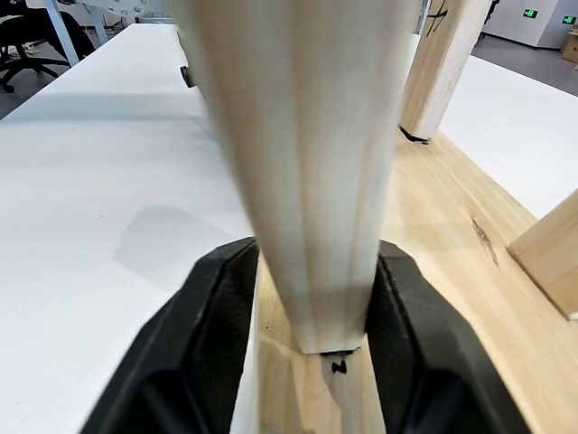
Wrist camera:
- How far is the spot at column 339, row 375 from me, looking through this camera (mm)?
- The camera is 99 mm from the spot at column 339, row 375.
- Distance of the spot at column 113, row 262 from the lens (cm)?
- Estimated at 14.5 cm.
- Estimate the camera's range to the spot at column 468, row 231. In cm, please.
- 15.9 cm, roughly.
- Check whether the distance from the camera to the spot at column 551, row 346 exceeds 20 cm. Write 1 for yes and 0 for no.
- 0
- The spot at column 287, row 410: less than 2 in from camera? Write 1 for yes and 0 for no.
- 0
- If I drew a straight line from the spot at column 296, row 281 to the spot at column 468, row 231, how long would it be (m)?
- That's roughly 0.133 m.
